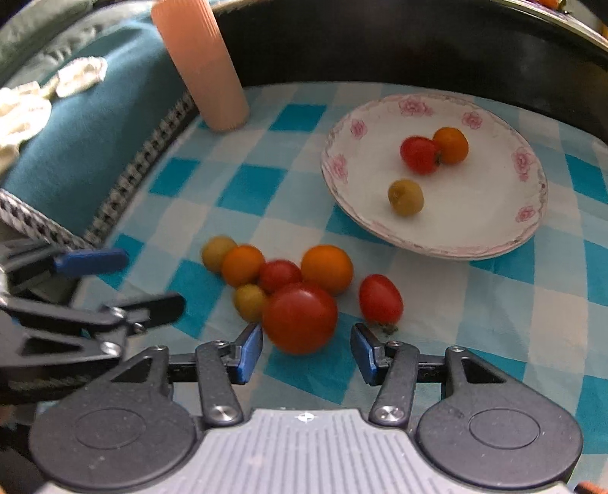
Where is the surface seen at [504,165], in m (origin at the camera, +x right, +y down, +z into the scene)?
(0.171, -0.085, 0.187)

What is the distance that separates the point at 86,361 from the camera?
74mm

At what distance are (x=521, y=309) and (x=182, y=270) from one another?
0.27m

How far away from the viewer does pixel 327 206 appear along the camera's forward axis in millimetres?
225

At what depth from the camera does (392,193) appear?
0.611 ft

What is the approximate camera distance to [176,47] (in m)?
0.20

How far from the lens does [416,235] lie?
0.604 ft

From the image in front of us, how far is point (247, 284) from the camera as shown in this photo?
18.7 centimetres

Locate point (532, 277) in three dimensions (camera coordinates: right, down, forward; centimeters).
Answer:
(16.4, 0.9, 15.6)

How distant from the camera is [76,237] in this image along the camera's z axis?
0.23 m

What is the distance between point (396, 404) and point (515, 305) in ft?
0.50

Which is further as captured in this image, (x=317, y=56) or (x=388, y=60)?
(x=317, y=56)

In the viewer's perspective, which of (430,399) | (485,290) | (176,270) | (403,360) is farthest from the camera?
(176,270)

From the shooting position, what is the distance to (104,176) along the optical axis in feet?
0.79

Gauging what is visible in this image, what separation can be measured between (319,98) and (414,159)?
176 mm

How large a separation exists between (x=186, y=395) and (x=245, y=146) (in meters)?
0.25

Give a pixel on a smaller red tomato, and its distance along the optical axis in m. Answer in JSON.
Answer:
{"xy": [380, 298], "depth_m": 0.159}

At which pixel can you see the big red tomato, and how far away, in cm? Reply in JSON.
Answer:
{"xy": [300, 317], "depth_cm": 14.8}

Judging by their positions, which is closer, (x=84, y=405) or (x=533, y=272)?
(x=84, y=405)
